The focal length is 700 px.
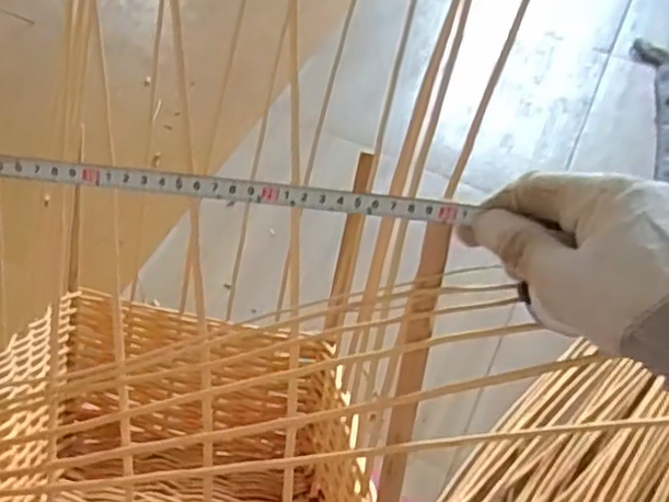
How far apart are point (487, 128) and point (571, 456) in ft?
2.405

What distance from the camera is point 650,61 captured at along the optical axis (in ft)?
5.754

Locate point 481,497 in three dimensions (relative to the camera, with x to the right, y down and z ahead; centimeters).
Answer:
(19.7, 34.1, 96.7)

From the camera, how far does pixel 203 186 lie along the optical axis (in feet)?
1.276

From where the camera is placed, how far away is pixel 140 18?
5.344ft

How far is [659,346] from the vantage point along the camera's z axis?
333 mm

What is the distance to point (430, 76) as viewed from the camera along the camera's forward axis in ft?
1.861

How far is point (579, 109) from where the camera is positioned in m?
1.620

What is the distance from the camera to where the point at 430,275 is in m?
0.420

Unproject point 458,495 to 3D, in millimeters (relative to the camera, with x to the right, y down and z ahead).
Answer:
(168, 343, 974)

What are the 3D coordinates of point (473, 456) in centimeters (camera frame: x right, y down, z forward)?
(20.2, 31.0, 105.5)

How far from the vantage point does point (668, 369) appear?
0.331 m

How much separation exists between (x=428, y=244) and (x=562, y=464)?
2.394 ft

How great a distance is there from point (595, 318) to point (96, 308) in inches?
20.05

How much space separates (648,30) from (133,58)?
1.186 meters

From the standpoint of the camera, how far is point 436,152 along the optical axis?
1.512 metres

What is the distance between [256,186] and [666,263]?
0.200 metres
